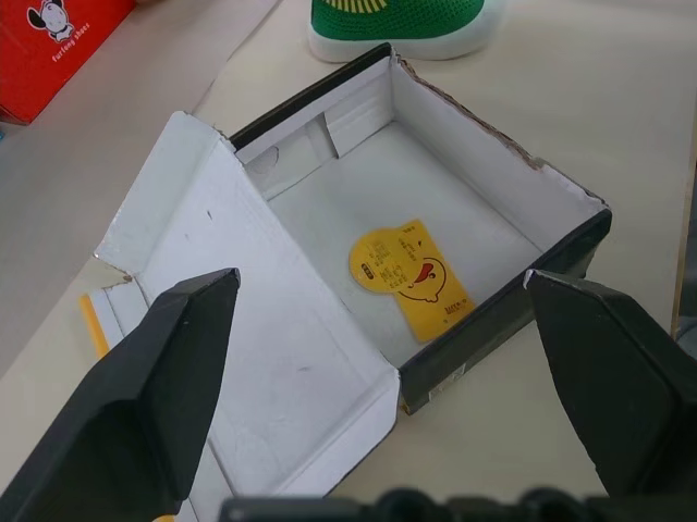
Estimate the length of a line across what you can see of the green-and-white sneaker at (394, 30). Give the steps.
True size: about 15.1 cm
Endpoints: (309, 30), (493, 30)
Size in the image = 493 - 309 = 184 px
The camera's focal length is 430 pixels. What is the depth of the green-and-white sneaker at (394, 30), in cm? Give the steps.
Distance = focal length * true size / size in the image = 430 * 15.1 / 184 = 35.3 cm
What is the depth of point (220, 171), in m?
0.250
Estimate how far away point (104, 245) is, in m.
0.289
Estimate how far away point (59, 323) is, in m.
0.280
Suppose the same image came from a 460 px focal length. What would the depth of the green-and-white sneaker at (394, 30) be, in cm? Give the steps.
Distance = focal length * true size / size in the image = 460 * 15.1 / 184 = 37.8 cm
